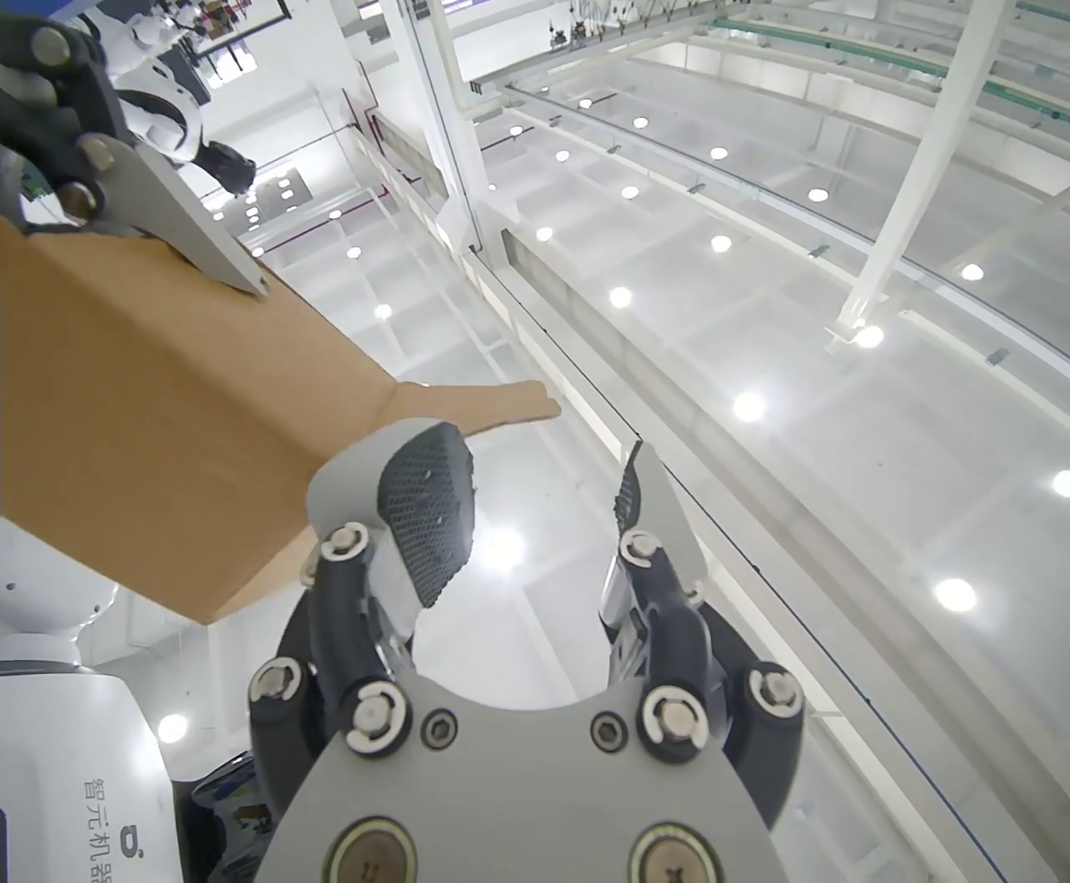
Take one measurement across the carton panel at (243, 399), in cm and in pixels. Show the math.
Physical size ~ 10.7 cm
Opposite edges: (157, 601), (291, 288)
Size in pixels = sqrt((291 - 157)**2 + (601 - 288)**2) = 340 px
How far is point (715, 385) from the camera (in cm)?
407.6
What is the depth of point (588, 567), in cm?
435.1
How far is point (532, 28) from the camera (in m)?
5.456
